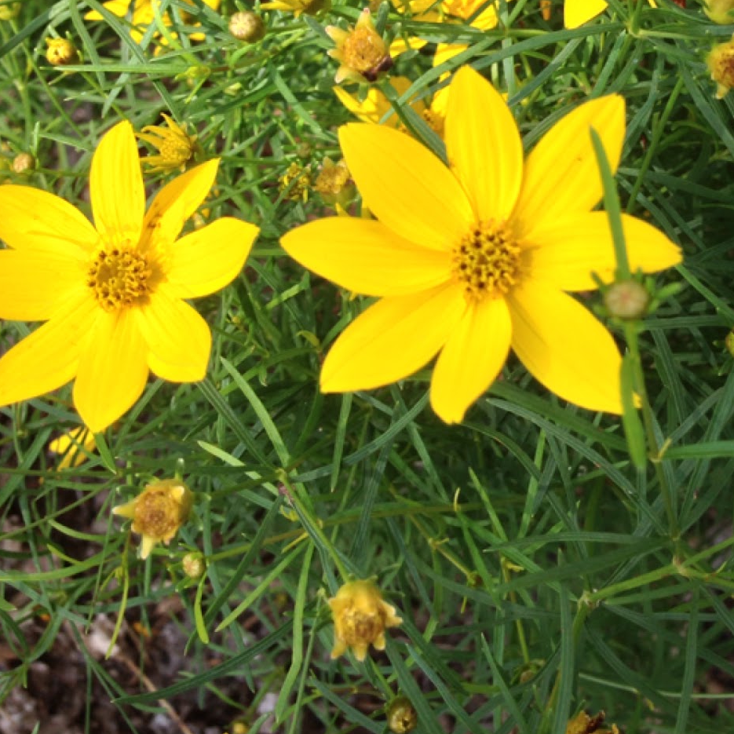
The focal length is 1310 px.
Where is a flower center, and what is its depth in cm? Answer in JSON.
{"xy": [486, 261], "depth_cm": 16.4}
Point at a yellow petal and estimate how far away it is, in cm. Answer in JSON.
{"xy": [366, 256], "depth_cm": 16.1}
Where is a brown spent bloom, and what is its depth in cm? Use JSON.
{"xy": [360, 618], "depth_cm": 16.0}
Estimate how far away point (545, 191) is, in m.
0.164
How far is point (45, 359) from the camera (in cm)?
17.5
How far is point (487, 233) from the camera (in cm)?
16.6
